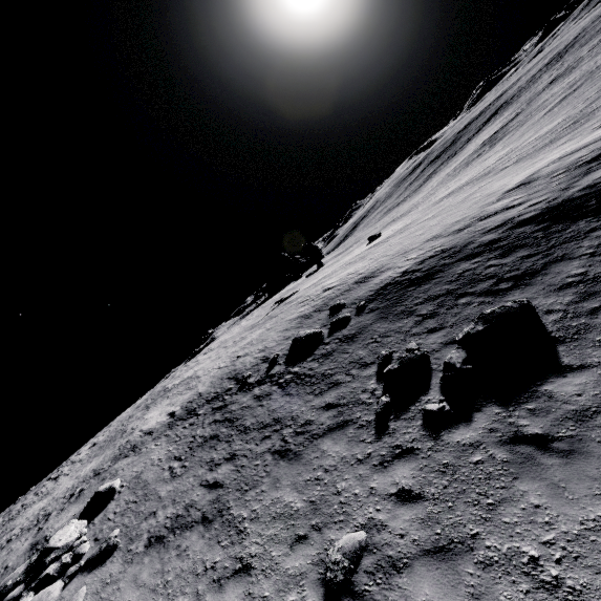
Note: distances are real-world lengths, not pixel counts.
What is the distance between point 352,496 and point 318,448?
6.68ft

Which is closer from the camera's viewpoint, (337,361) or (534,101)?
(337,361)

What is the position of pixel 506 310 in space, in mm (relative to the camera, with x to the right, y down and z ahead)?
(5420, 305, 9054)

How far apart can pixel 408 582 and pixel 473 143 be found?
71.1 meters

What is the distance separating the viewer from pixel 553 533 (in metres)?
4.75

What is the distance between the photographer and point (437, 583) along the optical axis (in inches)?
193

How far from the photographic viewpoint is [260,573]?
650 centimetres

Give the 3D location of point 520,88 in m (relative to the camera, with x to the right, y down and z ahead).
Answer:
(41.40, -39.77, 65.89)

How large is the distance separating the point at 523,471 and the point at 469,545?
1.56m

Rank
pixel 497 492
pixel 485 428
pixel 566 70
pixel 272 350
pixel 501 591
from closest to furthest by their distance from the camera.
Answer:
1. pixel 501 591
2. pixel 497 492
3. pixel 485 428
4. pixel 272 350
5. pixel 566 70

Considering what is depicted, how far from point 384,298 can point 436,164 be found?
242 ft

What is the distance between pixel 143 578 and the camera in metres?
7.94

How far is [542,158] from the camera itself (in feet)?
66.8

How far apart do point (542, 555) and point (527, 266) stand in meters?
8.85

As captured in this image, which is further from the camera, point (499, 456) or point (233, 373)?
point (233, 373)

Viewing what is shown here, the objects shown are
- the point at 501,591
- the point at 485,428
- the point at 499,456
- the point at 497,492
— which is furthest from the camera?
the point at 485,428

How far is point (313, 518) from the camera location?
7041 mm

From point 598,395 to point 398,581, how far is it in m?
4.76

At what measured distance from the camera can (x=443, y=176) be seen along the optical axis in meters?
57.0

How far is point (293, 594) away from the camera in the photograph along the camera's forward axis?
5812 millimetres

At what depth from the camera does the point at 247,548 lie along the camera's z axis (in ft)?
23.7

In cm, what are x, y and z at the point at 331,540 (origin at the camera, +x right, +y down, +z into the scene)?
(60, 466, 637)
